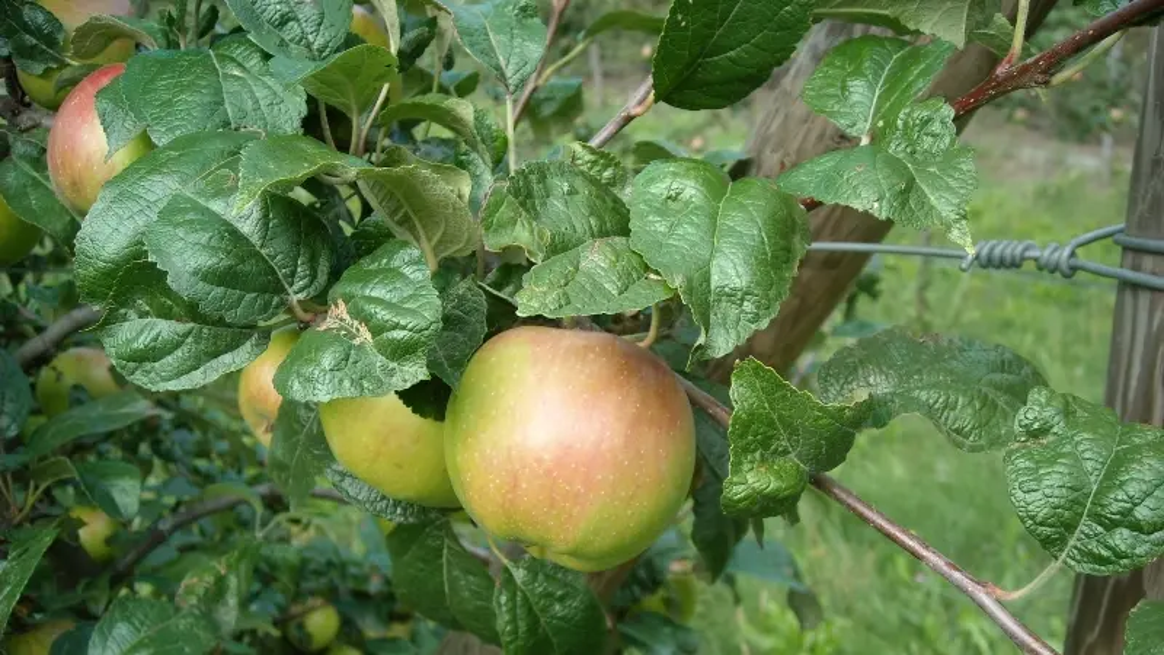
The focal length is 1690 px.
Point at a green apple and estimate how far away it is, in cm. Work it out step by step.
Pixel: (571, 446)
Endpoints: (460, 384), (681, 504)
Size in the image = √((681 − 460)² + (504 − 384)²) = 251 px
Real size ≈ 7.4 cm
Depth = focal length × real size / size in the image = 1690 × 7.4 / 251 = 49.8 cm
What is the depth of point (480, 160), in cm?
53.8
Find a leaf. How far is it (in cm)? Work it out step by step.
Pixel: (936, 383)
Endpoints: (822, 366), (1026, 398)
Size in the image = √((1026 − 822)² + (398 − 366)²) = 206 px
Real size ≈ 6.7 cm
Depth = focal length × real size / size in the image = 1690 × 6.7 / 206 = 55.0 cm
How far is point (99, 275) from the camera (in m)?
0.493
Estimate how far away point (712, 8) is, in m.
0.499
